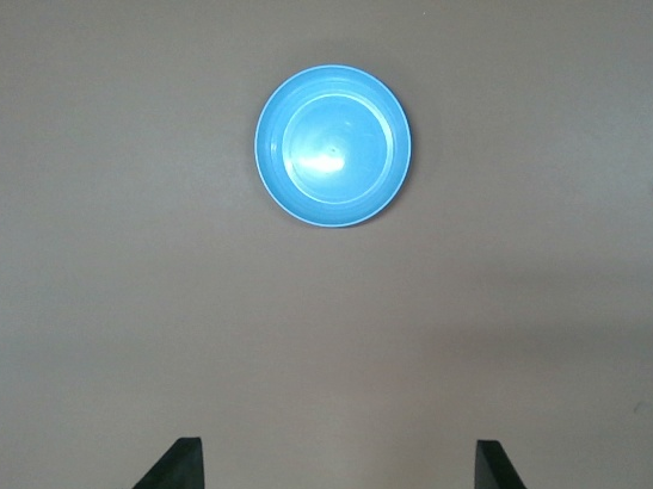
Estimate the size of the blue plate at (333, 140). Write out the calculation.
Real span ≈ 19.8 cm
Edges: (333, 65), (333, 226)
Span in pixels = 226 - 65 = 161 px
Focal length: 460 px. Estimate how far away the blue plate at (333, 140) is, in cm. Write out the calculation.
Depth = focal length * real span / span in pixels = 460 * 19.8 / 161 = 56.6 cm
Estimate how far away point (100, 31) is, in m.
0.597
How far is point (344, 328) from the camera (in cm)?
64.5
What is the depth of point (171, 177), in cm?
62.3
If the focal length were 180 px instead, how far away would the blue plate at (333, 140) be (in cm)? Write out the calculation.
Depth = focal length * real span / span in pixels = 180 * 19.8 / 161 = 22.1 cm
